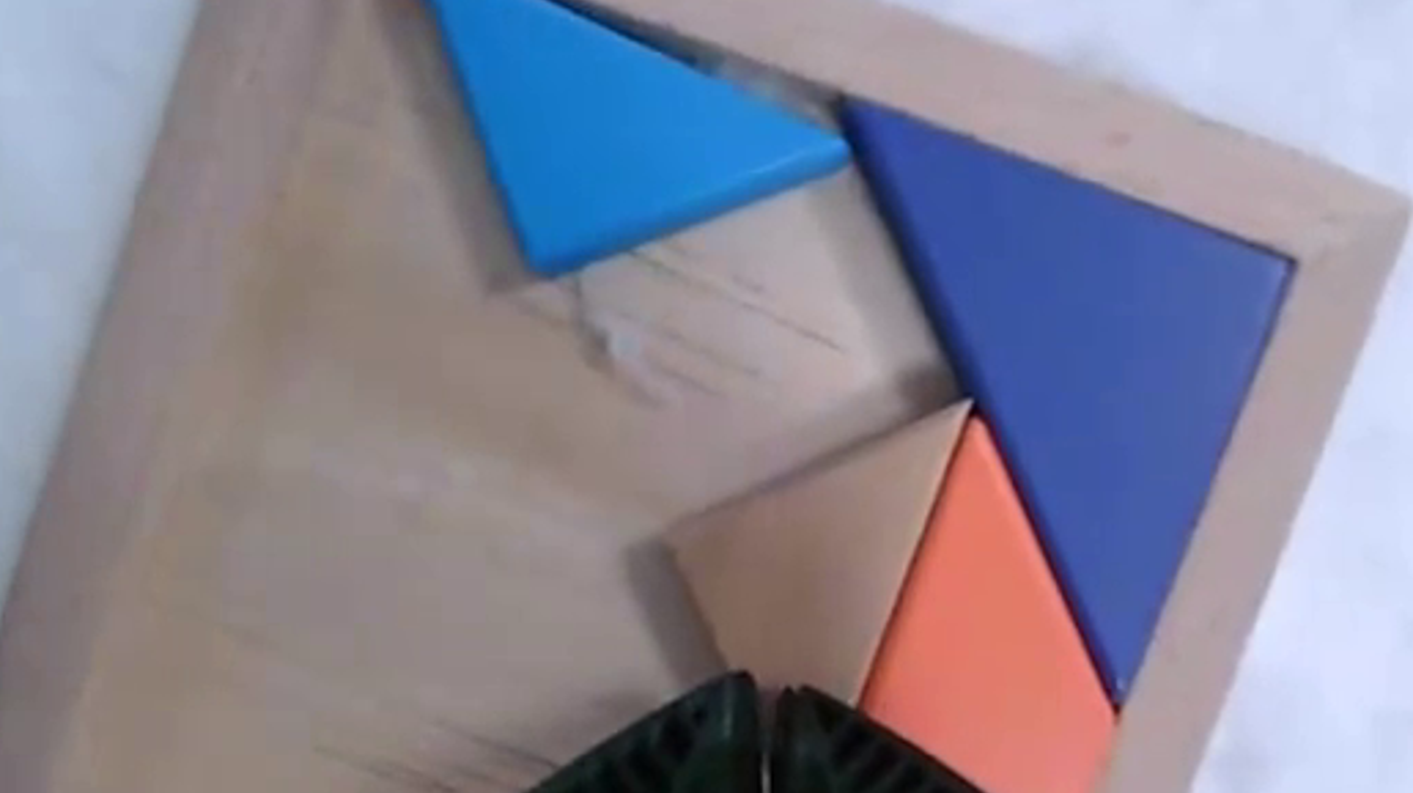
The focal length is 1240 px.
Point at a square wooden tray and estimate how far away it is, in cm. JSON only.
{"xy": [344, 583], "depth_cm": 13.4}
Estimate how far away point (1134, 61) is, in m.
0.133
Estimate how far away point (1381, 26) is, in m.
0.133
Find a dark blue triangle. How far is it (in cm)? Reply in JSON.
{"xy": [1107, 322], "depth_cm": 12.6}
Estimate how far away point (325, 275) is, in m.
0.132
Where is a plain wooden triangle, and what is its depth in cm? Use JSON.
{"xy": [797, 569], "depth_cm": 12.7}
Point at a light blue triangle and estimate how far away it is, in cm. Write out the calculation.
Location: (618, 149)
Edges: (530, 265), (634, 41)
Apparent span = √((634 − 530)² + (265 − 41)²) = 247 px
Real span ≈ 2.4 cm
Distance from the camera = focal length × real span / apparent span = 1240 × 2.4 / 247 = 12.0 cm
